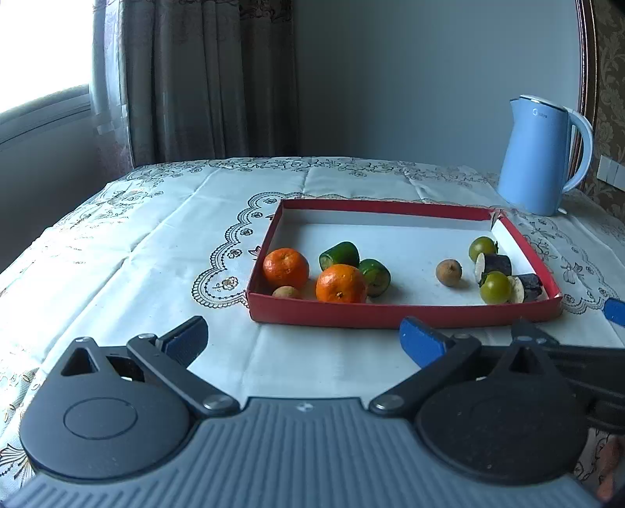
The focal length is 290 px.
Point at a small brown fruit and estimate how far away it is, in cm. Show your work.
Position in the image: (286, 292)
Endpoints: (273, 292), (299, 292)
Size in the image = 299 - 273 = 26 px
True size ~ 2.2 cm
Distance from the camera = focal length * true size / size in the image = 290 * 2.2 / 26 = 24.5 cm
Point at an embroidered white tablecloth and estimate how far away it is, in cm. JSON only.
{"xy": [137, 254], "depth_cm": 33.7}
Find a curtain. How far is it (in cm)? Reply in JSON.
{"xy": [203, 78], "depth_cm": 80.0}
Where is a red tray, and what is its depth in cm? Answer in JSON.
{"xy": [390, 315], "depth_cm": 22.3}
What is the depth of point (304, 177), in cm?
55.2
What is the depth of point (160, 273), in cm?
30.7
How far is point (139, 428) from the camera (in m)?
0.046
